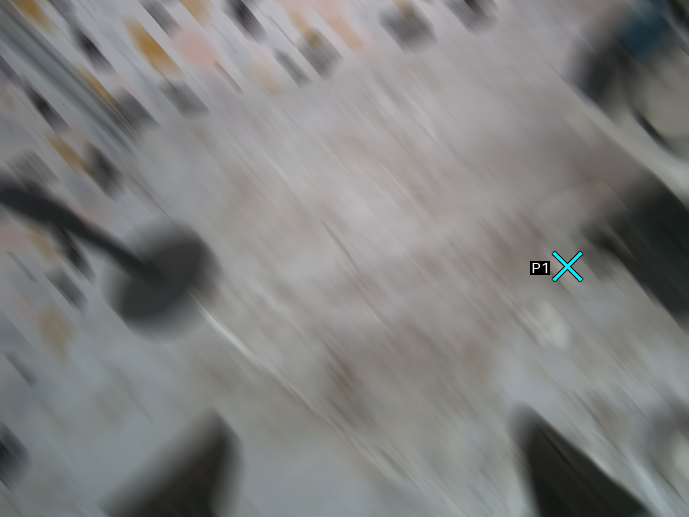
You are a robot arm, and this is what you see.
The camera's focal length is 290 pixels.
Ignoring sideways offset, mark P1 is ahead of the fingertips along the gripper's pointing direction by 0.16 m.
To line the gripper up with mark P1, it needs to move 0.17 m to the right.
